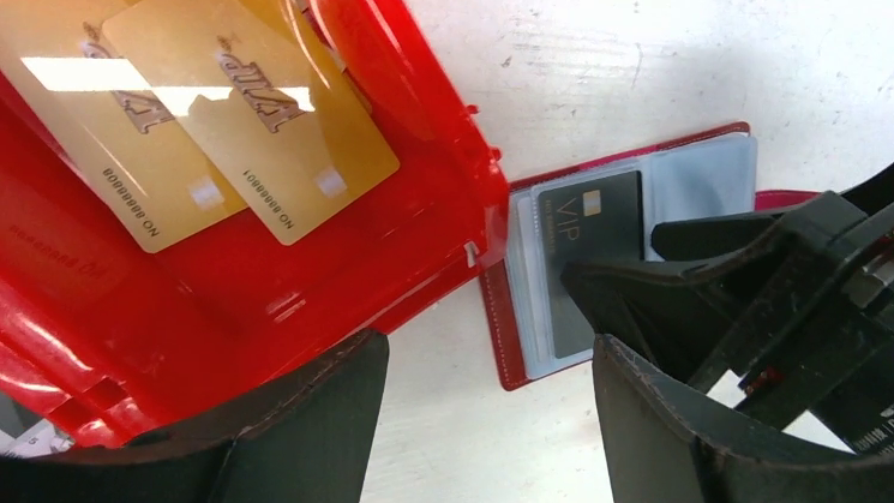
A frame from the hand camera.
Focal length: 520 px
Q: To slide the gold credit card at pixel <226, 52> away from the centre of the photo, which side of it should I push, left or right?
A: right
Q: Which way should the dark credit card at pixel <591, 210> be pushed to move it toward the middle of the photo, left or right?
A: left
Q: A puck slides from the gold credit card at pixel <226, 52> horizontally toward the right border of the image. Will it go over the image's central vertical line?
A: yes
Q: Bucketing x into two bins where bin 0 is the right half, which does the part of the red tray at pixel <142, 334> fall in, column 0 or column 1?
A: column 1
